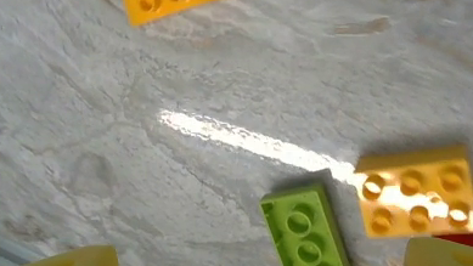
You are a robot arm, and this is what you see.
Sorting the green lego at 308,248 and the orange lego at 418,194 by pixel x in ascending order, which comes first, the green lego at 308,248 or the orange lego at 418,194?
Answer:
The green lego.
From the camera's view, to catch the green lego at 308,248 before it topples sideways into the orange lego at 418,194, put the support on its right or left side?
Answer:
Right.
